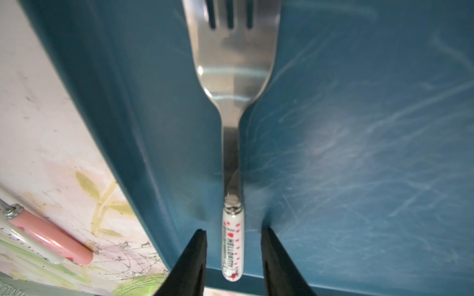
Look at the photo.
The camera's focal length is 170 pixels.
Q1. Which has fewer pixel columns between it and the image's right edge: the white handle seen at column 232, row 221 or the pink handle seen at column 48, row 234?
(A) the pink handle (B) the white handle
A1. (B) the white handle

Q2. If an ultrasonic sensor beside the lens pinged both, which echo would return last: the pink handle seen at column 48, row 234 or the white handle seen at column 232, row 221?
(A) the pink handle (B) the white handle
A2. (A) the pink handle

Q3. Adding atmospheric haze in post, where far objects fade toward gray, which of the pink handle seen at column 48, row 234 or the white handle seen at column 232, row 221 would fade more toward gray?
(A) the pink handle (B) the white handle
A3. (A) the pink handle

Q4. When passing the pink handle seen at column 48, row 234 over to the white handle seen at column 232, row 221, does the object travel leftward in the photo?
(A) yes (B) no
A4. (B) no

